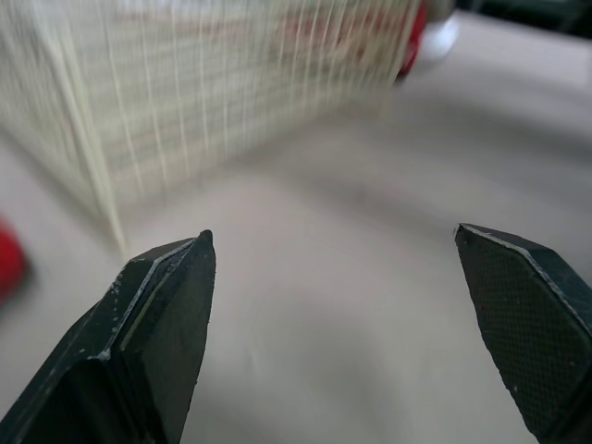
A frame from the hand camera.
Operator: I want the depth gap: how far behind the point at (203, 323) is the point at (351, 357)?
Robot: 0.045 m behind.
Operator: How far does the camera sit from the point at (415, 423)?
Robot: It's about 0.114 m away.
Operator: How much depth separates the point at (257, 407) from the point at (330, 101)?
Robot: 0.183 m, approximately.
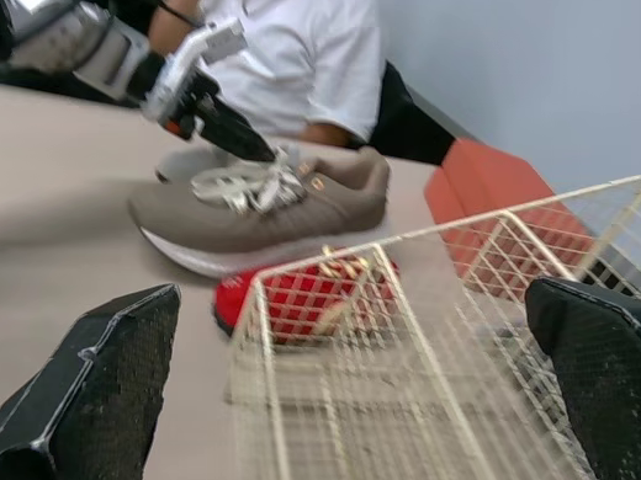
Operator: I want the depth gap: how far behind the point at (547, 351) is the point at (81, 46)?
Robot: 0.266 m behind.
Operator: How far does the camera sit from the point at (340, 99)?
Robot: It's about 0.884 m away.
